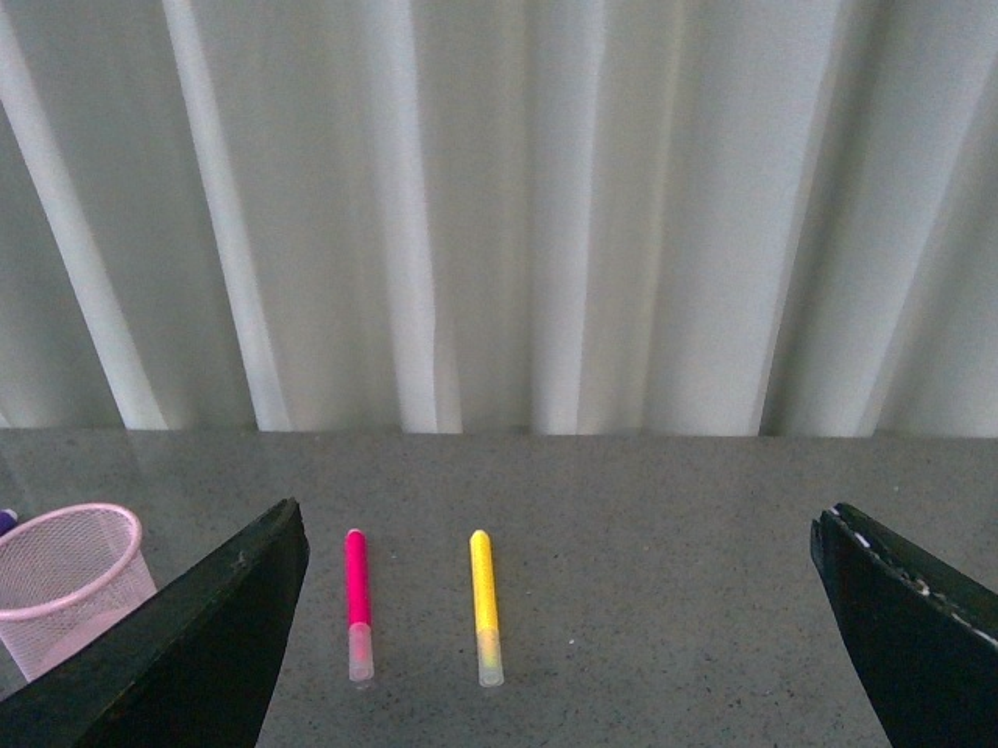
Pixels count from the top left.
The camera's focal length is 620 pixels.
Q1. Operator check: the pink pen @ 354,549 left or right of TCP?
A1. Pretty sure it's left.

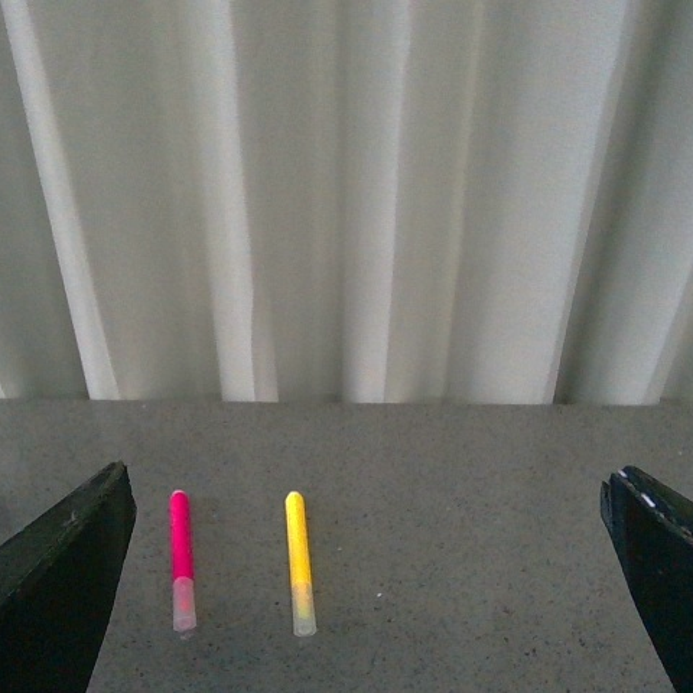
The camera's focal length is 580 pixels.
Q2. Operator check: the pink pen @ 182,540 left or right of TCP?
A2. Pretty sure it's left.

